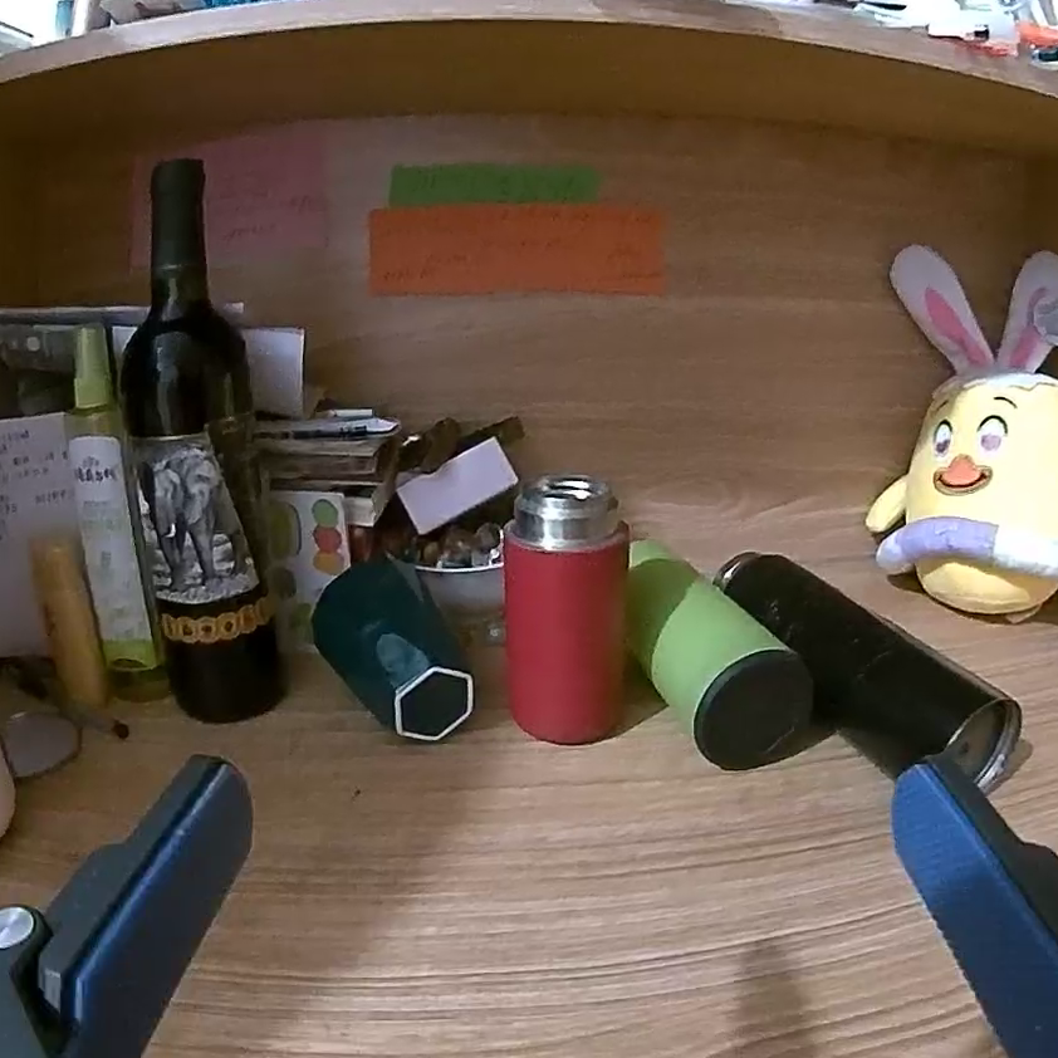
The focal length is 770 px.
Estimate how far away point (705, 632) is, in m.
0.371
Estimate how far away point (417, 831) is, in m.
0.322
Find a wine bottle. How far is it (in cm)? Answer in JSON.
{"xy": [185, 386], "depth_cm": 33.2}
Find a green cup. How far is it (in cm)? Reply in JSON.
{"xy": [709, 659], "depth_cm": 35.3}
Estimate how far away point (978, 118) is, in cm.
38.4
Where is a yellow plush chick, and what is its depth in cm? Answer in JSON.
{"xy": [995, 494], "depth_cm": 46.0}
